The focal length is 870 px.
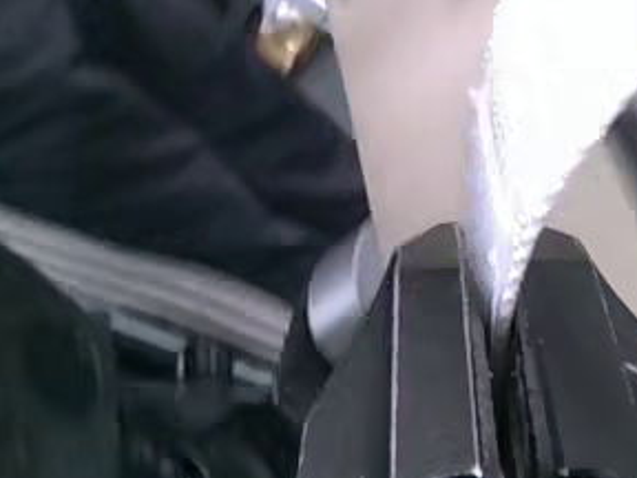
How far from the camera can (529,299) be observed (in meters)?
0.072

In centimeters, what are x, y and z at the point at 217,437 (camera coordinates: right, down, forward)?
(-3.4, 6.9, 31.4)

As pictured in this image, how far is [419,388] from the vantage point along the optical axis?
6.7 centimetres

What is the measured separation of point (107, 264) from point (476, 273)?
0.694 meters

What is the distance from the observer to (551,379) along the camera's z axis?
6.6cm

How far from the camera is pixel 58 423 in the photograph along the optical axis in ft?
0.791

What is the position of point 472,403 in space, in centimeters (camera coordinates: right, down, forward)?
(1.2, 1.2, 6.5)

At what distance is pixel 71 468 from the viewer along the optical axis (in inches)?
9.40

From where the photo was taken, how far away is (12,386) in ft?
0.768

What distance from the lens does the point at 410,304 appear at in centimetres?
7.4

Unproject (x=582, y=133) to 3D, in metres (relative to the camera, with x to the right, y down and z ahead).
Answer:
(0.022, -0.009, 0.070)

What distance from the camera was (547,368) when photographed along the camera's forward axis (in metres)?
0.067

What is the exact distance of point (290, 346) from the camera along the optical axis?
0.440 meters
